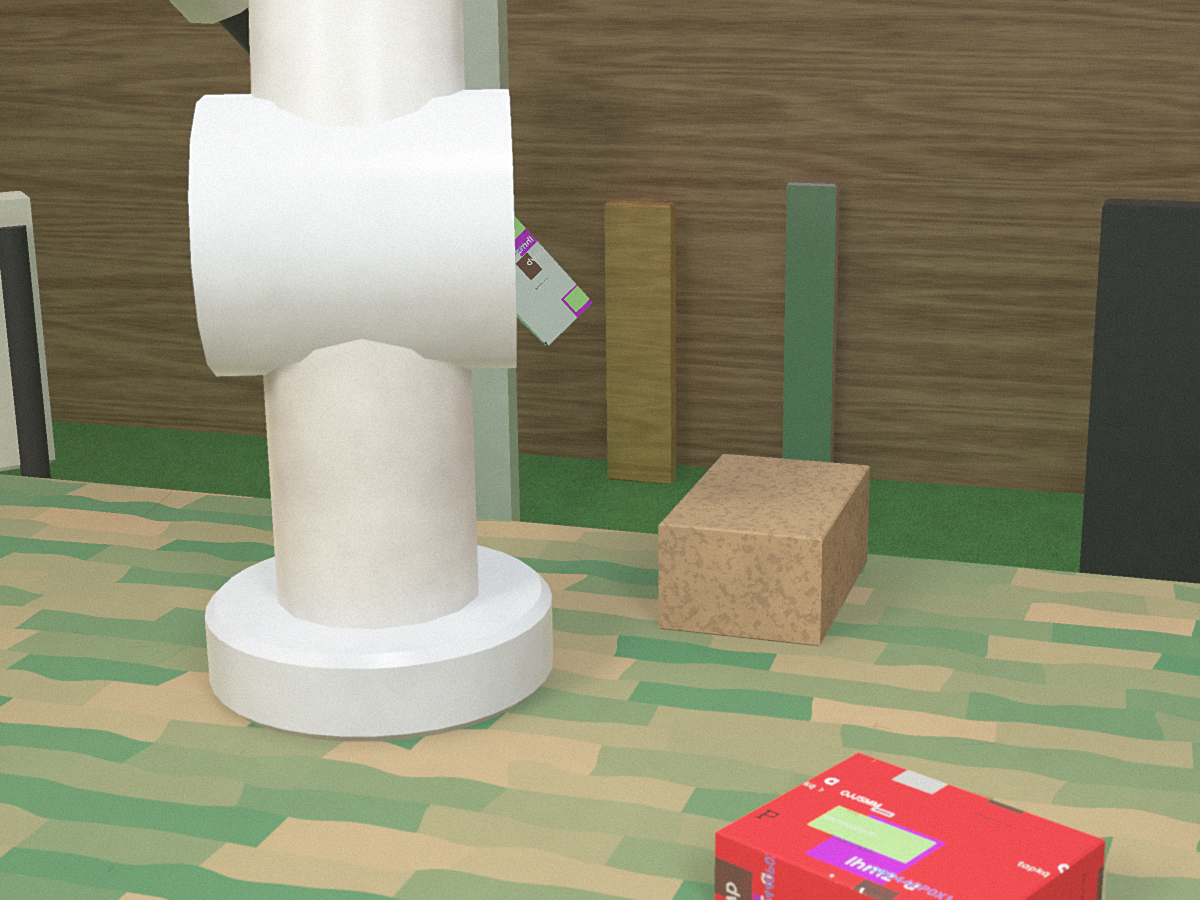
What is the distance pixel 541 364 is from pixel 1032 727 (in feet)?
10.36

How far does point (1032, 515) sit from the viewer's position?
138.41 inches

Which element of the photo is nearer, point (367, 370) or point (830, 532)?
point (367, 370)

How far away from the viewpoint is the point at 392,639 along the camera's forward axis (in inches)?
28.40

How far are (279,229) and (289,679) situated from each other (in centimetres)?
16.6

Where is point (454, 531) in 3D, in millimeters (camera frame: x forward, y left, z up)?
(738, 56, -31)

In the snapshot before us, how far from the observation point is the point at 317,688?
0.71 meters

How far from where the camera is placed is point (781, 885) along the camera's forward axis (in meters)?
0.58

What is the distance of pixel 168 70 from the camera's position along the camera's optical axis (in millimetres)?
3899

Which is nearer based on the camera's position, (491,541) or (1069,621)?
(1069,621)

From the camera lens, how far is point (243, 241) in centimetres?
67.6

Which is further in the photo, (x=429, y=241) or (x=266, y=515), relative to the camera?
(x=266, y=515)

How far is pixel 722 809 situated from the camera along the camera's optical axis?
66.3cm

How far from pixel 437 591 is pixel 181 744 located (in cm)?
11.0

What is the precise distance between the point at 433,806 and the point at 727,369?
311.4cm

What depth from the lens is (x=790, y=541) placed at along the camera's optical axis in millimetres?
790

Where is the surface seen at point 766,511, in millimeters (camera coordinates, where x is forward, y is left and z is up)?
(820, -71, -26)

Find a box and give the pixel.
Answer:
[764, 549]
